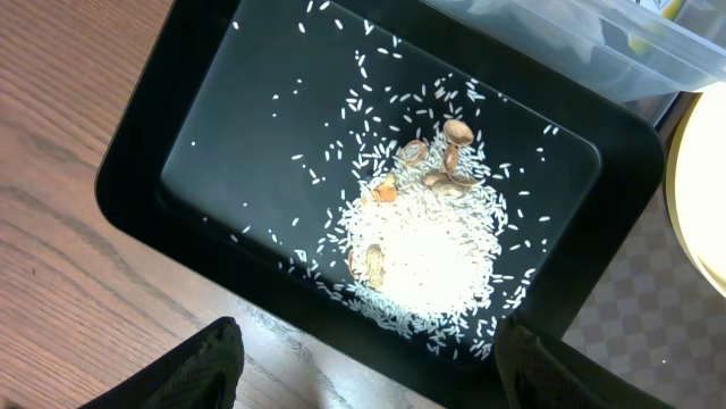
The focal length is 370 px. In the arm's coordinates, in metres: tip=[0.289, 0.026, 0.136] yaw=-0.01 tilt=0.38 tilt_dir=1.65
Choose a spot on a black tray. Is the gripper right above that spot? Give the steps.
Black tray: at (200, 180)
Where the gripper would land: (372, 240)
Offset right in the image ≈ -0.115 m
Offset up in the image ≈ 0.039 m
Image right, in the arm's axes = (cos(yaw), sin(yaw)) = (cos(-0.01), sin(-0.01)) = (1.000, -0.010)
Image up, in the arm's axes = (-sin(yaw), cos(yaw)) = (0.010, 1.000)
Move = offset right × image right + offset up × image up = -0.115 × (1.000, -0.010) + 0.039 × (0.010, 1.000) = (-0.115, 0.040) m
Goal = tip + move = (0.289, 0.026) + (-0.115, 0.040) = (0.174, 0.066) m
Distance to move = √((-0.115)² + 0.040²) = 0.122 m
Lined up (within 0.02 m)? 0.122 ≥ 0.02, so no
